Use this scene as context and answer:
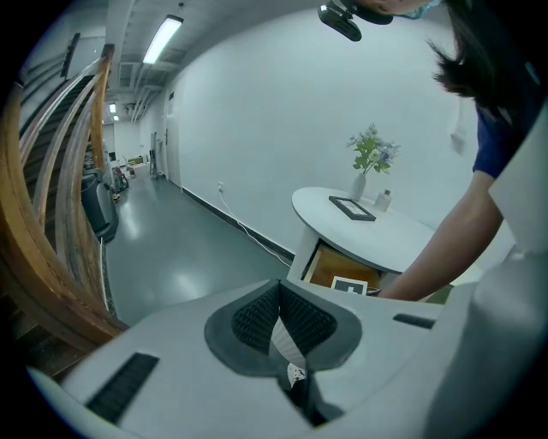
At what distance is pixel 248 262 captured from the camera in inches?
41.94

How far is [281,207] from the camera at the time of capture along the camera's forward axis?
1.011 meters

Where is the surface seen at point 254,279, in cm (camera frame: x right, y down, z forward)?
(-16.3, 48.4, 93.8)

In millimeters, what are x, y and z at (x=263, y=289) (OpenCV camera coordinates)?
(-9, 53, 88)

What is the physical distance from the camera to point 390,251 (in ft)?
0.804

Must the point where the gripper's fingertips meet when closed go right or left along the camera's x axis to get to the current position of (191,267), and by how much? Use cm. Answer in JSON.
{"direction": "left", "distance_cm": 68.8}

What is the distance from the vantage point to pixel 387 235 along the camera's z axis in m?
0.313

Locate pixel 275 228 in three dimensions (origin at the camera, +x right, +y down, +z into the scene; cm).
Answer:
(-0.4, 9.6, 112.3)

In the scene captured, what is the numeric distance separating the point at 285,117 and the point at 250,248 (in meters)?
1.118

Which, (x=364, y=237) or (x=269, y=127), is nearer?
(x=364, y=237)

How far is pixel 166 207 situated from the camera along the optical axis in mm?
1501

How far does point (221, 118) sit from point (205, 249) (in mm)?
1271

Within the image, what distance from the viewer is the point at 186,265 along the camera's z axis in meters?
0.900

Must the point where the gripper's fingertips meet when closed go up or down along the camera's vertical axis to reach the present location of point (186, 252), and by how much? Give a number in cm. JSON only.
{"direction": "down", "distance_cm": 26.1}

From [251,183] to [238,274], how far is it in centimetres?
77.1

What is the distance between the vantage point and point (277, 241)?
3.806 feet

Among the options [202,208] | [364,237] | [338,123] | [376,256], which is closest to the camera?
[376,256]

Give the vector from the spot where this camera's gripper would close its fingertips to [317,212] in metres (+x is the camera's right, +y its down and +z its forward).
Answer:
(0.109, -0.068, 0.246)

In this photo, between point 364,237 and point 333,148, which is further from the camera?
point 333,148

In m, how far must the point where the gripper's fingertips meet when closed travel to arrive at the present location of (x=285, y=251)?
1.060

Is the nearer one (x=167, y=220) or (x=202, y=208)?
(x=167, y=220)

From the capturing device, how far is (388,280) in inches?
12.39

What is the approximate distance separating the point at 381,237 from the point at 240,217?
1235mm

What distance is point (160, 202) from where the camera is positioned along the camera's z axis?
1573mm

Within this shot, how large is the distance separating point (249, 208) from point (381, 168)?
41.42 inches

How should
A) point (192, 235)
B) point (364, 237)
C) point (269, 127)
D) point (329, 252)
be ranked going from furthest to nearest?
point (192, 235)
point (269, 127)
point (329, 252)
point (364, 237)

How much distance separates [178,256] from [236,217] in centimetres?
68.8
